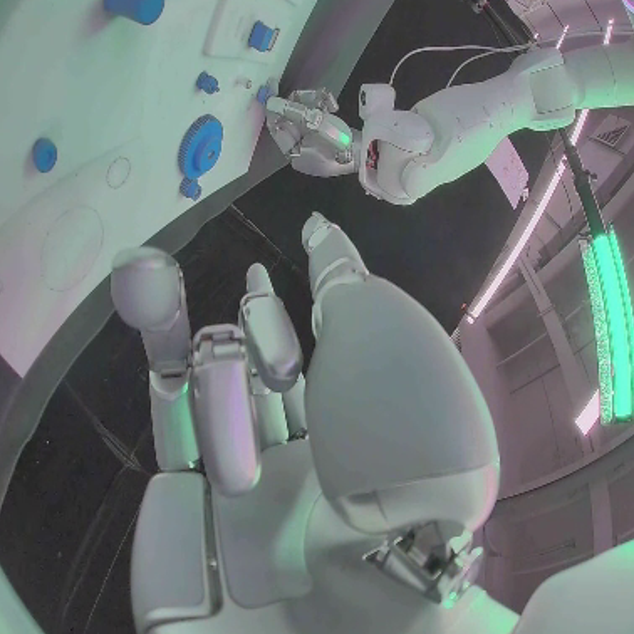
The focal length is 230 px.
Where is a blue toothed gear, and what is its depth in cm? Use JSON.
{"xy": [202, 143], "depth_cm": 18.9}
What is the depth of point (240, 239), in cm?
91.6
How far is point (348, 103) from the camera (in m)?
0.727
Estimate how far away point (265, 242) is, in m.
0.989
